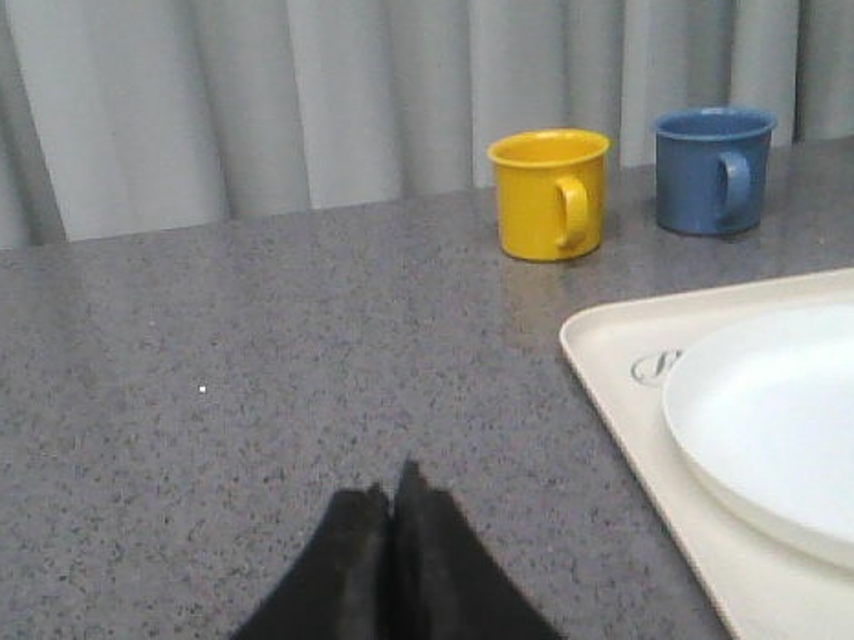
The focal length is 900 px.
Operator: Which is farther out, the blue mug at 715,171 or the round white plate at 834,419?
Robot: The blue mug
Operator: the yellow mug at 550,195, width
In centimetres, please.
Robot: Roughly 6.7 cm
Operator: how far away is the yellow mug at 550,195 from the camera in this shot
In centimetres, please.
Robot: Roughly 54.8 cm
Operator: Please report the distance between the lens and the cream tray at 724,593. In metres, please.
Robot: Roughly 0.288 m
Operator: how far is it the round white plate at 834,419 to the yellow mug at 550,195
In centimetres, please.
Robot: Roughly 22.7 cm
